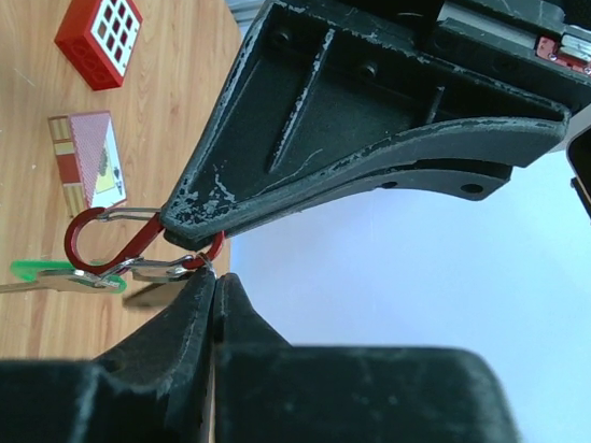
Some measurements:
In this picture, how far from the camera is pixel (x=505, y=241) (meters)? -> Around 0.736 meters.
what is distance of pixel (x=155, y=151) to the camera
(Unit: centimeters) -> Around 54.4 centimeters.
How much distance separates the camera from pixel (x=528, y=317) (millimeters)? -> Around 705 millimeters.
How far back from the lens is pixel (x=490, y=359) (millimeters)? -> Around 700 millimeters.
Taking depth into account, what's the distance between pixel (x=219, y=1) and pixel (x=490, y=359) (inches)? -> Around 27.9 inches.
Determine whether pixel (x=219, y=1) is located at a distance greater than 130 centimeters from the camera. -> No.
